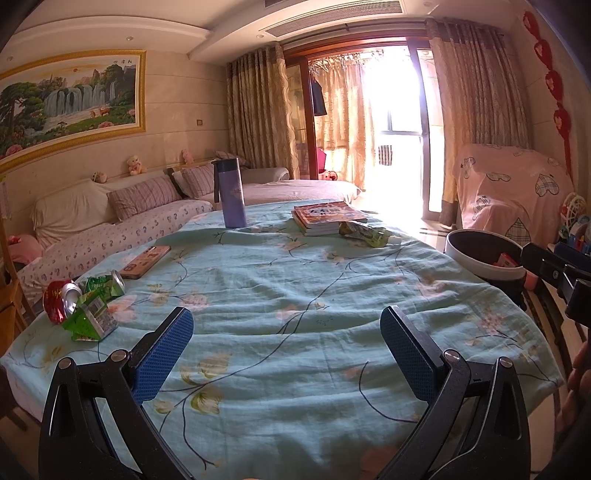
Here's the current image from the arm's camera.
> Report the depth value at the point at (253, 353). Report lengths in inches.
Looks like 8.7 in.
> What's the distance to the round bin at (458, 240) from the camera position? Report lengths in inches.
It's 15.8 in away.
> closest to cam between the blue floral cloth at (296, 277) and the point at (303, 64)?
The blue floral cloth at (296, 277) is closer to the camera.
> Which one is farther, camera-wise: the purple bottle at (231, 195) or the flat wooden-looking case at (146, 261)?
Farther: the purple bottle
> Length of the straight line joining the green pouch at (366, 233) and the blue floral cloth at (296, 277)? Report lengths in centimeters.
approx 20.2 cm
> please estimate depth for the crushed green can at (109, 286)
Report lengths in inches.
I'd say 12.5 in.
